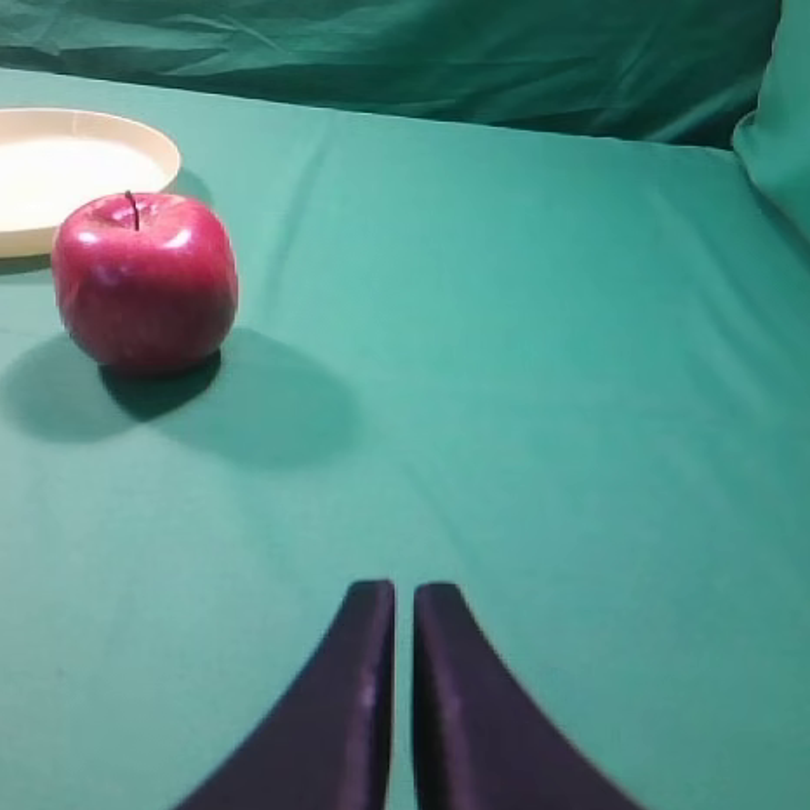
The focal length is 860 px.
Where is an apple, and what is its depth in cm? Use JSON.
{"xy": [143, 261], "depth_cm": 33.9}
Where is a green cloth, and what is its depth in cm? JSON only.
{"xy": [544, 372], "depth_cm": 40.8}
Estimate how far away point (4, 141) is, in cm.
56.7
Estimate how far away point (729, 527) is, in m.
0.33
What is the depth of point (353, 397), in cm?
38.1
